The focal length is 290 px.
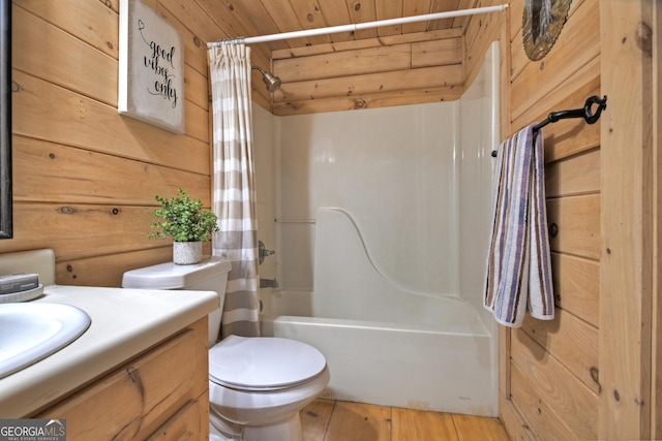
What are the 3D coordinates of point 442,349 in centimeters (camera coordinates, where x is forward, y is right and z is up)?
(142, 55, -64)

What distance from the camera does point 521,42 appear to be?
44.6 inches

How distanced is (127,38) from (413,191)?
1.79 meters

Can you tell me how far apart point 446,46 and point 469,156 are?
2.95 ft

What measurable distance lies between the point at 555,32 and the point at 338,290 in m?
1.75

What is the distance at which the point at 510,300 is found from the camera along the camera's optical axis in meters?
0.93

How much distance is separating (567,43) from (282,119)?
1.86m

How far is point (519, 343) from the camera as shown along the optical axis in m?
1.17

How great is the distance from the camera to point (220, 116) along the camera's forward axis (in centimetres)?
151

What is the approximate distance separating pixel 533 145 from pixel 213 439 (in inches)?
61.2

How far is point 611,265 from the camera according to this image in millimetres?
608

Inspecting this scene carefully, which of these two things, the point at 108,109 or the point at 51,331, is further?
the point at 108,109

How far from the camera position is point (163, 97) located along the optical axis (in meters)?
1.22

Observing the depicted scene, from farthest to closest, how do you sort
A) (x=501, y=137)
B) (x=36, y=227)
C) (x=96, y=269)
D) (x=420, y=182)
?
(x=420, y=182), (x=501, y=137), (x=96, y=269), (x=36, y=227)

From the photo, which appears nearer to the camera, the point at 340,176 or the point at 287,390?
the point at 287,390

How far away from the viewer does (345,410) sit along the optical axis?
1.47m

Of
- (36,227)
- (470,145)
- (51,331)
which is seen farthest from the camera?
(470,145)

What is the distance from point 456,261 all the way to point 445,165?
2.28 feet

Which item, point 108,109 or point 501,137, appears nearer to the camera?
point 108,109

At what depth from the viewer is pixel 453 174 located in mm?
2057

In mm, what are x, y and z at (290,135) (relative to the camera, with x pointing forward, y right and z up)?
(2316, -330, 685)

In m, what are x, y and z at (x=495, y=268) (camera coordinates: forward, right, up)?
(1.06, 0.61, -0.18)

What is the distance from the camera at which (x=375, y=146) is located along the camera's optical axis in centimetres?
218
